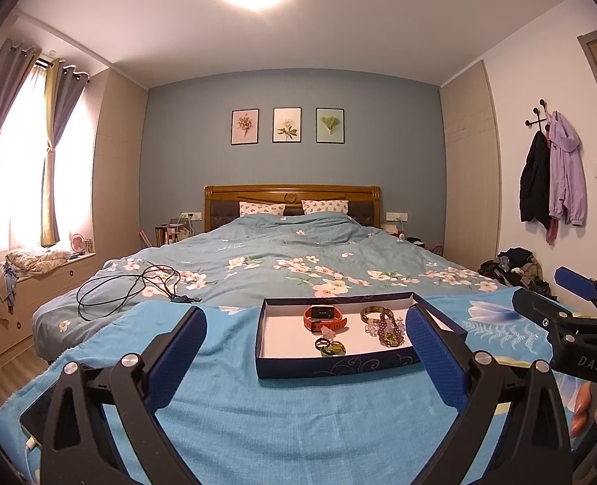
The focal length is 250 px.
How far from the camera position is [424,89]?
2.247 meters

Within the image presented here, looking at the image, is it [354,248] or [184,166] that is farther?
[184,166]

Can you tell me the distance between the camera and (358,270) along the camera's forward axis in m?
1.058

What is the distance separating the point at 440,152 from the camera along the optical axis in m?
2.376

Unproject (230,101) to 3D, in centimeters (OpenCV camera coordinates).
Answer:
(-75.6, -153.9, 232.8)

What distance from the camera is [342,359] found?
0.266 m

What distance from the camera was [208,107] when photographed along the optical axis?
2336 mm

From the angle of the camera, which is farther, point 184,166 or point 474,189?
point 184,166

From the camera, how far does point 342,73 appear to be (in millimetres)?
2256

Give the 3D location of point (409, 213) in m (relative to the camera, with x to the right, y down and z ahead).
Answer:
(1.212, -0.314, 2.509)

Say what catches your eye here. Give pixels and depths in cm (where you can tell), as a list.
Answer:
- phone (43, 408)
- purple bead bracelet (390, 332)
- dark blue tray (335, 368): 26.8 cm
- gold bangle (376, 314)
- orange watch (325, 316)
- black cable (135, 288)

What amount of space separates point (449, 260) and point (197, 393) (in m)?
2.872

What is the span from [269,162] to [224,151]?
51.7cm

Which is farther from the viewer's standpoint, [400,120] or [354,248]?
[400,120]

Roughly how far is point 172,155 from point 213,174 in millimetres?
594

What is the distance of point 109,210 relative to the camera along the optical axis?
1979 mm

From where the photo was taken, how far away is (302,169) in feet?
8.031

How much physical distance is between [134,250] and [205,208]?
1.065 metres
